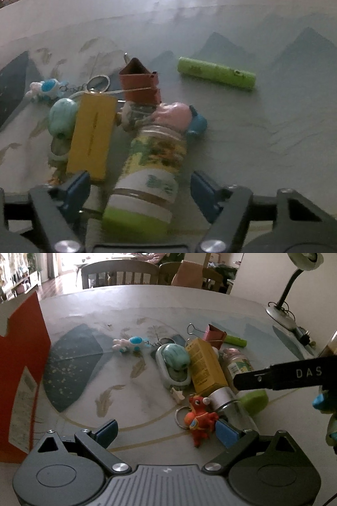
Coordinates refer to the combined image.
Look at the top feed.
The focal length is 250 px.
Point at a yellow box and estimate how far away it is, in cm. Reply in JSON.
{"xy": [91, 136], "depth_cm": 19.1}
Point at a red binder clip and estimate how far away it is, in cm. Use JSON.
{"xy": [141, 83], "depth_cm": 20.4}
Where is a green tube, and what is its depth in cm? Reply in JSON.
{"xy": [217, 74], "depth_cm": 23.1}
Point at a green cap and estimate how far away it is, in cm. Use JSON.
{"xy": [136, 221], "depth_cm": 13.7}
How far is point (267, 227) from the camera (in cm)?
15.2
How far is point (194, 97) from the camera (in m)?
0.24
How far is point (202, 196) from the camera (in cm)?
11.0
